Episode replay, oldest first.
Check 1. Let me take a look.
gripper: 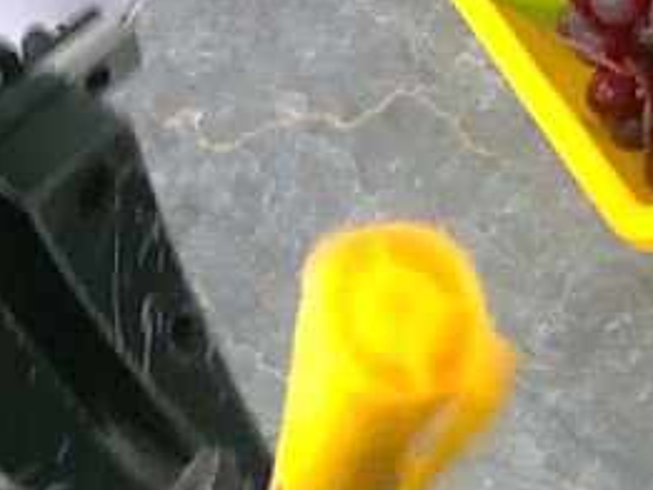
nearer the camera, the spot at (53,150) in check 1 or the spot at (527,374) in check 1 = The spot at (53,150) in check 1.
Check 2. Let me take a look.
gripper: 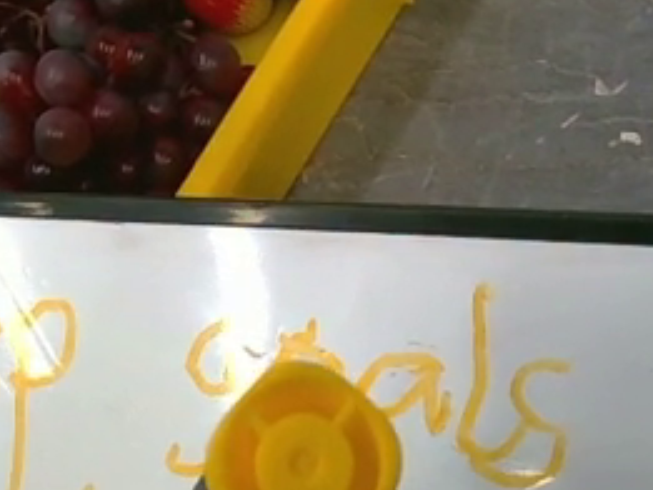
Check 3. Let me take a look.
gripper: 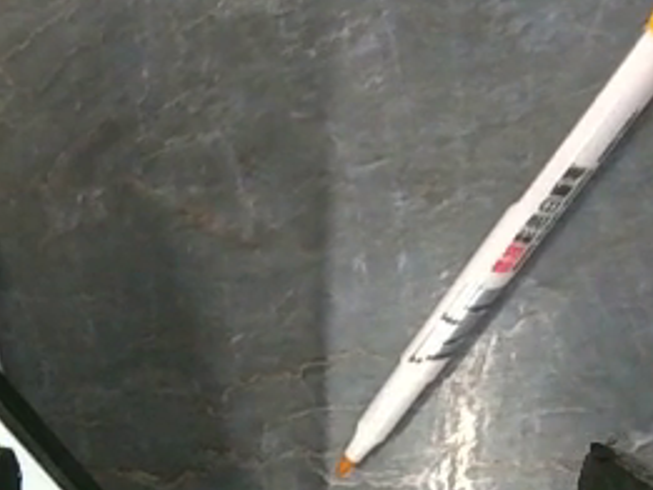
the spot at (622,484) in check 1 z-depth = 0.36 metres.
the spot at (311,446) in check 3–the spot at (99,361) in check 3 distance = 0.08 metres.
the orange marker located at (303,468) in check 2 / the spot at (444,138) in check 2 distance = 0.31 metres.
